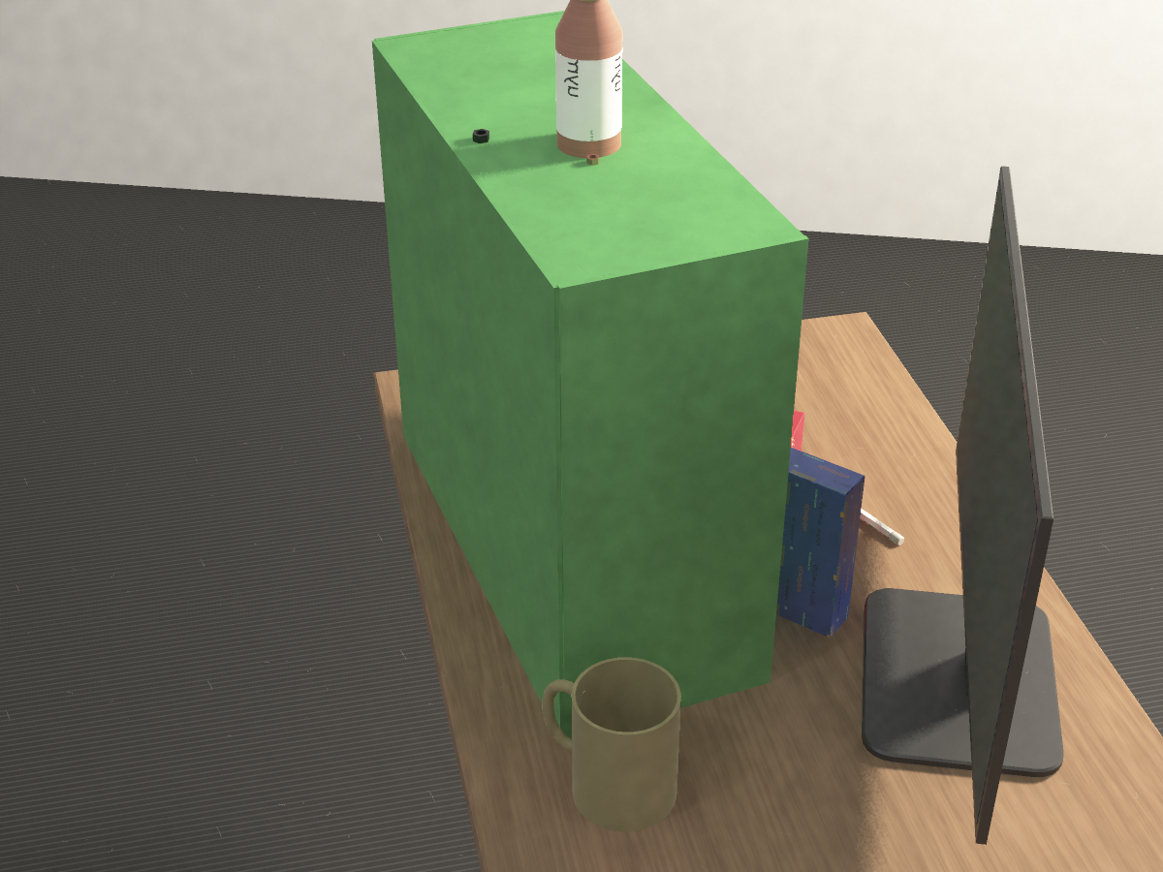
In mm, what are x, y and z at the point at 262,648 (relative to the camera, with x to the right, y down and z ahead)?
(-544, 363, 2840)

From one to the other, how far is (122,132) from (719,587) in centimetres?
315.0

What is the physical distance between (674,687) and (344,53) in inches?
114.06

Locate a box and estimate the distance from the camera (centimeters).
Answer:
(819,543), 149.5 centimeters

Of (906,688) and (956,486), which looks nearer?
(906,688)

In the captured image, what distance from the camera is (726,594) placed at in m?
1.42

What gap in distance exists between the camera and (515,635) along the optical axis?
1518 mm

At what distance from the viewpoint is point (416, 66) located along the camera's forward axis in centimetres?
149.7

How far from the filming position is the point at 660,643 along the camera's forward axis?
4.654 ft

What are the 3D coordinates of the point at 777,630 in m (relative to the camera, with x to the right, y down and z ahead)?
(0.183, 0.181, 1.556)

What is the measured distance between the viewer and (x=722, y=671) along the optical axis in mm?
1468

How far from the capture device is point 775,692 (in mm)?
1490

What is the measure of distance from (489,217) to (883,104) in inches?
106.30

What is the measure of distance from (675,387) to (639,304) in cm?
8.6

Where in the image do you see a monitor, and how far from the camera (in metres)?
[994,573], 1.274 metres

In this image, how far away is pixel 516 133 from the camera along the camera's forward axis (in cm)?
138.5

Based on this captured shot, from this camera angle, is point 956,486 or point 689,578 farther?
point 956,486

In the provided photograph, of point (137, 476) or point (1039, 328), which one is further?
point (1039, 328)

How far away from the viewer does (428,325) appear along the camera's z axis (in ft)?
5.17
